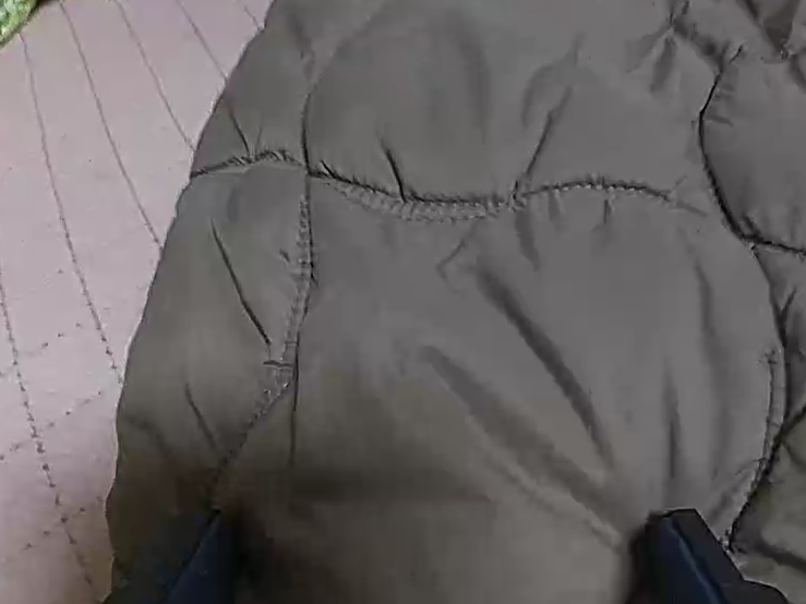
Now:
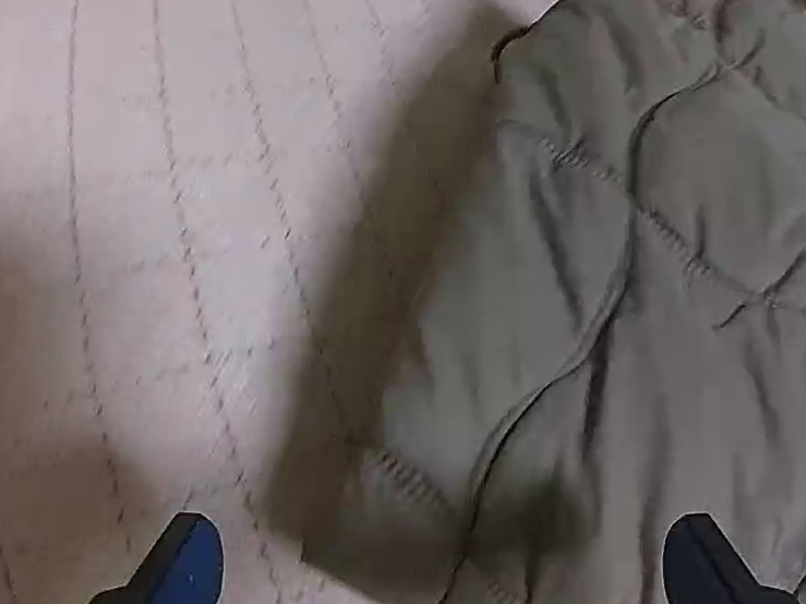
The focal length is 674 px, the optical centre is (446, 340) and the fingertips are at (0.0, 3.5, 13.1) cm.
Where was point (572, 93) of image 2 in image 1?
[247, 104]
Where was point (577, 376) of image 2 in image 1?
[280, 406]
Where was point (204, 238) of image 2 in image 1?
[46, 410]
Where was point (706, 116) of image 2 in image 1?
[384, 31]
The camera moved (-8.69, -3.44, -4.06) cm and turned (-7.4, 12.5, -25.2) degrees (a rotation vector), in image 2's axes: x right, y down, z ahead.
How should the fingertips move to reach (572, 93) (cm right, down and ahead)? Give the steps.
Same point in image 1: (247, 104)
Lens distortion: large, but it has little effect on this depth
Without the rotation = (247, 104) rotated by (7.4, -12.5, 25.2) degrees = (222, -128)
Shift in x = 222 − 572 = -350 px
Pixels from centre = 222 − 446 = -224 px
Depth = (focal length × move right − pixels from centre × move ahead) / shift = (674 × (-8.69) − (-224) × (-4.06)) / (-350) = (-5857.06 − 909.44) / (-350) = -6766.5 / (-350) = 19.3 cm
Right of the camera ≈ 3.8 cm
Down from the camera ≈ -7.5 cm
From the fingertips = (right, down, depth) − fingertips = (3.8, -7.5, 19.3) − (0.0, 3.5, 13.1) = (3.8, -11.0, 6.2) cm
Would closing now pinch that exact spot? no
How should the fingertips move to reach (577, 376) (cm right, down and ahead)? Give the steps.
Same point in image 1: (280, 406)
Lens distortion: small
Without the rotation = (280, 406) rotated by (7.4, -12.5, 25.2) degrees = (122, 206)
Shift in x = 122 − 577 = -455 px
Pixels from centre = 122 − 446 = -324 px
Depth = (focal length × move right − pixels from centre × move ahead) / shift = (674 × (-8.69) − (-324) × (-4.06)) / (-455) = (-5857.06 − 1315.44) / (-455) = -7172.5 / (-455) = 15.8 cm
Right of the camera = (x − centre x) × depth / focal length = (577 − 446) × 15.8 / 674 = 3.1 cm
Down from the camera = (y − centre y) × depth / focal length = (376 − 340) × 15.8 / 674 = 0.8 cm
From the fingertips = (right, down, depth) − fingertips = (3.1, 0.8, 15.8) − (0.0, 3.5, 13.1) = (3.1, -2.7, 2.7) cm
Would closing now pinch that exact spot? no
